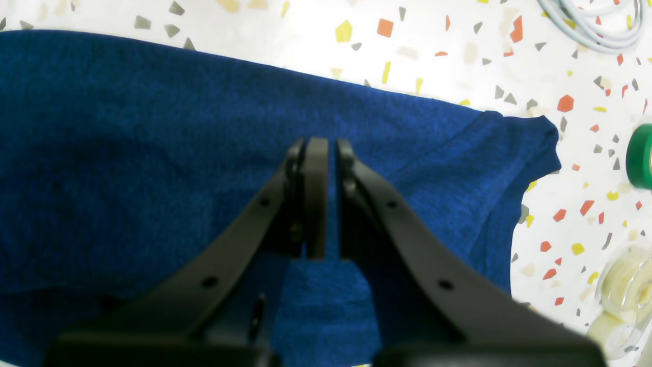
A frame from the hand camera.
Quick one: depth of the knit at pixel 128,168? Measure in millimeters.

About 130 mm from the camera.

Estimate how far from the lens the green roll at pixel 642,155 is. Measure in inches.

Approximately 8.1 in.

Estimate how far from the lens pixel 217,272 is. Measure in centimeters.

The depth is 6.0 cm.

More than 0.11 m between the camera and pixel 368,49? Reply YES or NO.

YES

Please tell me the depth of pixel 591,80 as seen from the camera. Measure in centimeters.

19.6 cm from the camera.

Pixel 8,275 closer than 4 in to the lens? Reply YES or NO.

NO

